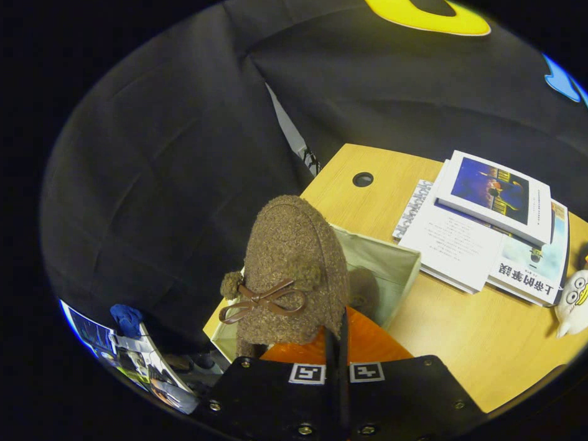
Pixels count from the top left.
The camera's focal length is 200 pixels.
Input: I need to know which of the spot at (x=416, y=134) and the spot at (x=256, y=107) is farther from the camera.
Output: the spot at (x=256, y=107)
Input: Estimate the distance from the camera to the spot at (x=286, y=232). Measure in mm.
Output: 138 millimetres
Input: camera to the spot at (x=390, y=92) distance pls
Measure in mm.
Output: 413 millimetres
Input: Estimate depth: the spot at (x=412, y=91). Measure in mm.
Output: 364 millimetres
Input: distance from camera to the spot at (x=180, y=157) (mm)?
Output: 640 millimetres
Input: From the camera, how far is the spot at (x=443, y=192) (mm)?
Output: 285 millimetres
